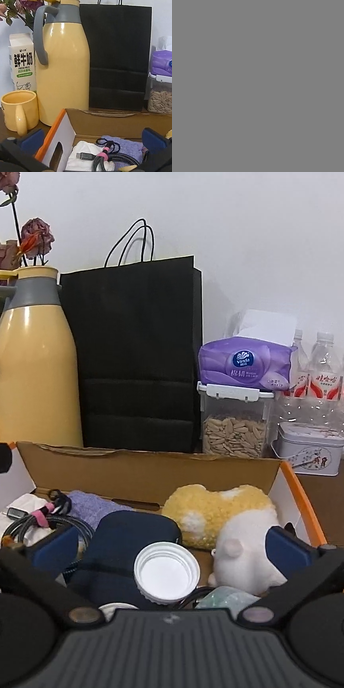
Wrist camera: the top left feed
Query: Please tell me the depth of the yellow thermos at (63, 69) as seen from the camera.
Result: 33.1 centimeters.
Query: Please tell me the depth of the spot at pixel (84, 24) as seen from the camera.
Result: 44.2 centimeters.
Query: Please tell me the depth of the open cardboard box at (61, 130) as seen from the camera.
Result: 26.6 centimeters.
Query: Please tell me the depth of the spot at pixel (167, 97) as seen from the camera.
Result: 42.1 centimeters.
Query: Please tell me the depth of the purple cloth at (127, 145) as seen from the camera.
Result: 27.9 centimeters.
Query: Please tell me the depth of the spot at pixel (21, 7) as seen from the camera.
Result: 43.5 centimeters.
